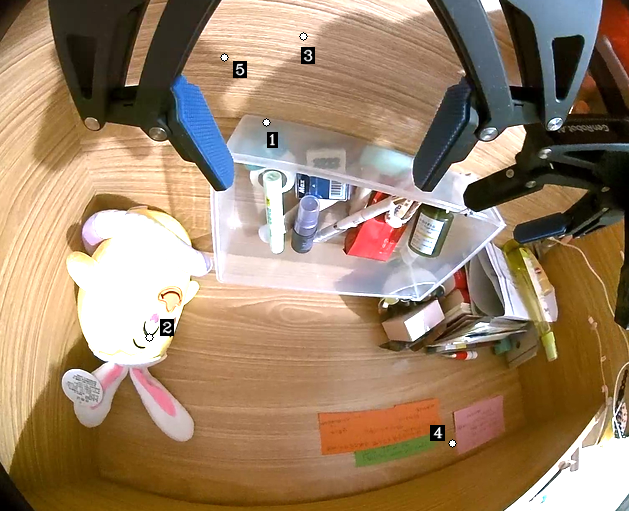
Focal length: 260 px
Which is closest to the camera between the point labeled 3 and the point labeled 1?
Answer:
The point labeled 3
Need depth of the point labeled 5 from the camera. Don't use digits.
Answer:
Fourteen centimetres
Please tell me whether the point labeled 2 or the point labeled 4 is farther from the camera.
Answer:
The point labeled 4
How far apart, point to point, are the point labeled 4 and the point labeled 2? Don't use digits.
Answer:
Forty-eight centimetres
